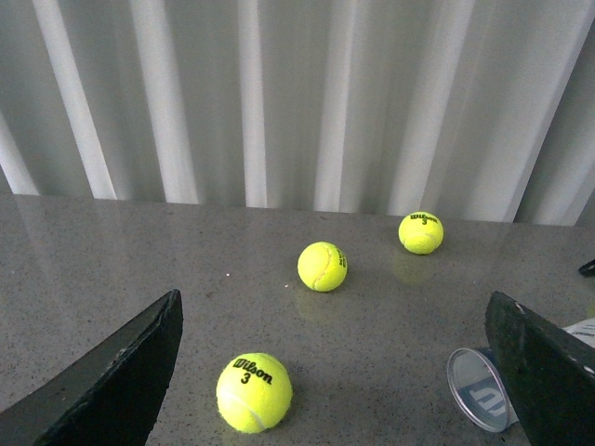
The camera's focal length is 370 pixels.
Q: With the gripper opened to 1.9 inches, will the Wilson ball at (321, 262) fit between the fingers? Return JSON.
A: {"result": false}
